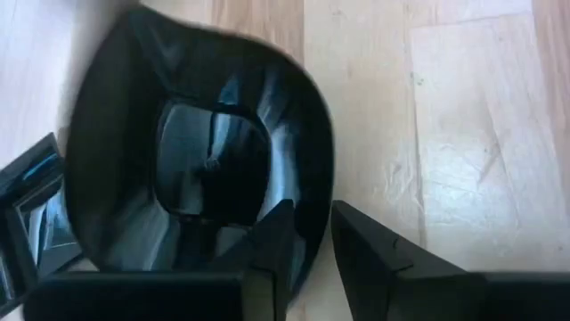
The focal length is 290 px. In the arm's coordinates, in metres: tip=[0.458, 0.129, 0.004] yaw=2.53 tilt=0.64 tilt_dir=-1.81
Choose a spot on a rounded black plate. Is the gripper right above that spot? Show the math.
Rounded black plate: at (197, 169)
Spot straight below the gripper: (312, 212)
Offset right in the picture ≈ -0.046 m
Offset up in the picture ≈ 0.017 m
Picture right, in the arm's axes = (cos(yaw), sin(yaw)) = (cos(2.53), sin(2.53)) = (-0.819, 0.574)
Picture up, in the arm's axes = (-sin(yaw), cos(yaw)) = (-0.574, -0.819)
Move = offset right * picture right + offset up * picture up = -0.046 * (-0.819, 0.574) + 0.017 * (-0.574, -0.819) = (0.028, -0.040) m
Target = tip + move = (0.458, 0.129) + (0.028, -0.040) = (0.486, 0.089) m
Distance to move = sqrt(0.028^2 + (-0.040)^2) = 0.049 m
Lined up (within 0.02 m)? 0.049 >= 0.02, so no
